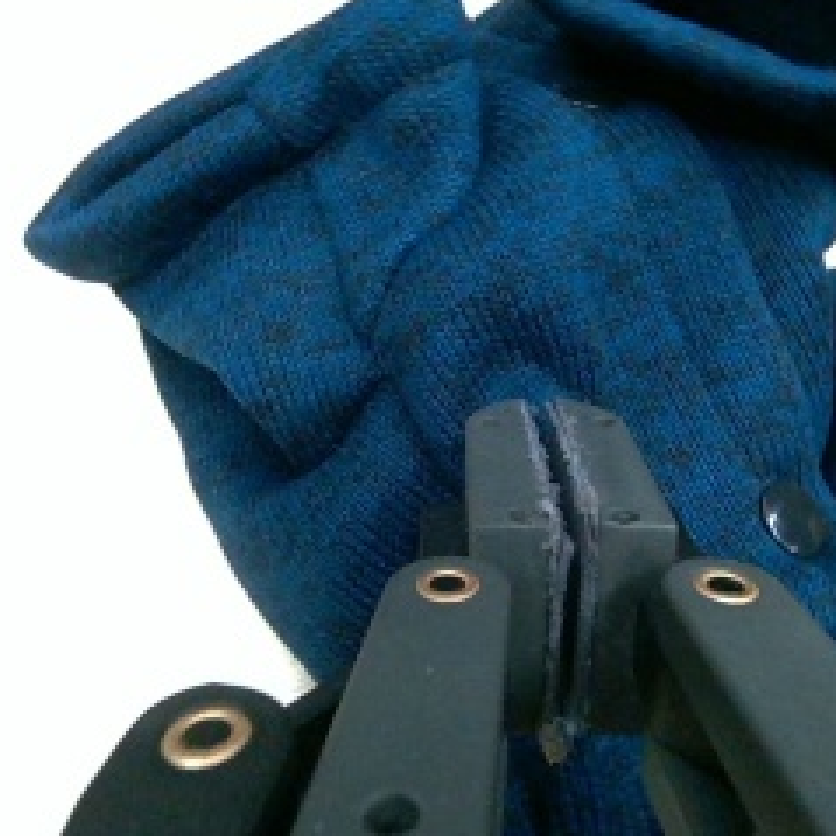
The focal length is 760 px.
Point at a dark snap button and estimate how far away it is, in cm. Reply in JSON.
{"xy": [788, 519], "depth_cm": 10.4}
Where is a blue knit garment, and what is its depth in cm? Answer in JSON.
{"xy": [571, 260], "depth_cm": 11.1}
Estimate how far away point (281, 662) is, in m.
0.15
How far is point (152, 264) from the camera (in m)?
0.12
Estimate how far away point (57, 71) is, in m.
0.26
